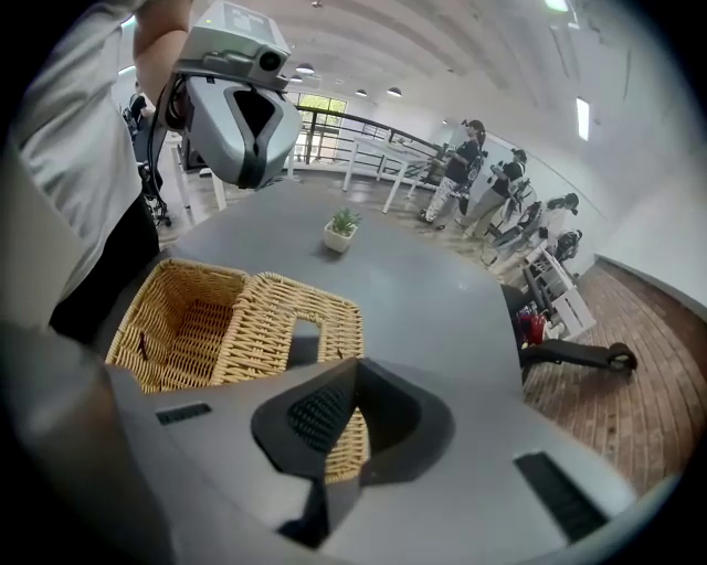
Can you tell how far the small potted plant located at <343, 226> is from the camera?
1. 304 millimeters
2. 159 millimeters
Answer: 1.
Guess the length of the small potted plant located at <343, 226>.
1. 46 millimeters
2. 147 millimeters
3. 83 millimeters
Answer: 3.
